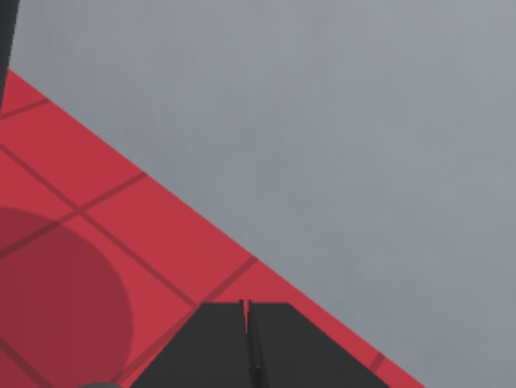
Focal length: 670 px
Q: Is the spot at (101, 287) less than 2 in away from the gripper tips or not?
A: no
